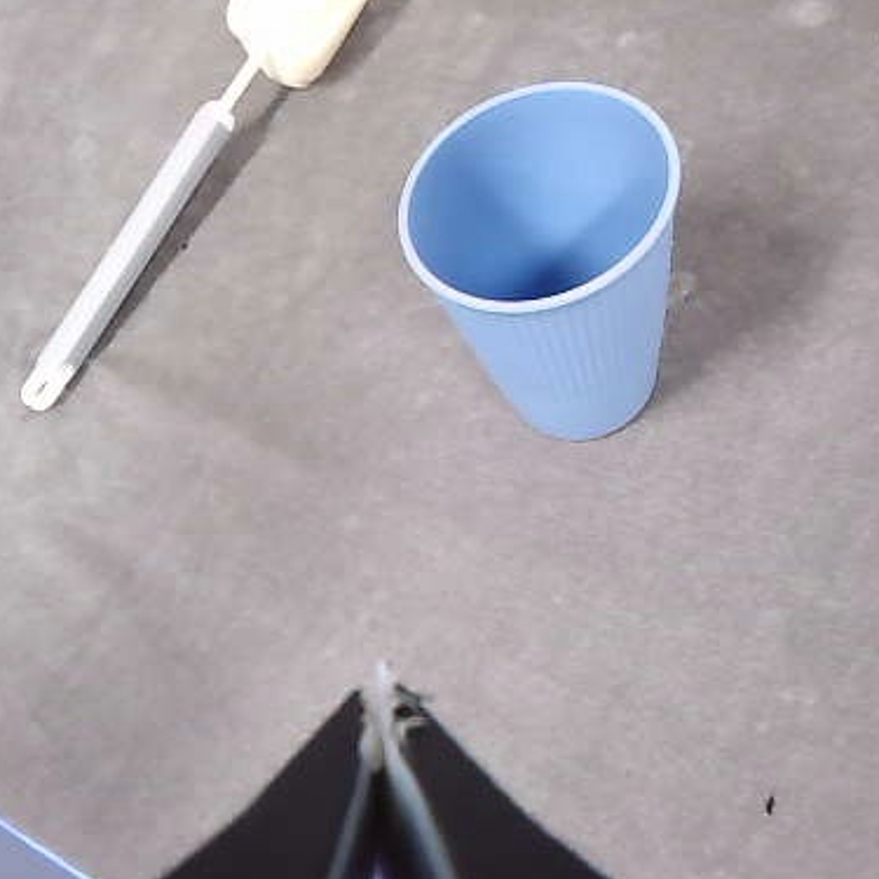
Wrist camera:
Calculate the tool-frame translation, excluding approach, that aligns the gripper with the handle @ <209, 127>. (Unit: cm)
7.9 cm to the left; 6.1 cm up.
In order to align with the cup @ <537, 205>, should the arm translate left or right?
Right.
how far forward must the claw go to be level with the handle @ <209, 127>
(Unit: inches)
About 16.1 in.
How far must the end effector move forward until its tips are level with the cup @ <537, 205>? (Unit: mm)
About 266 mm.
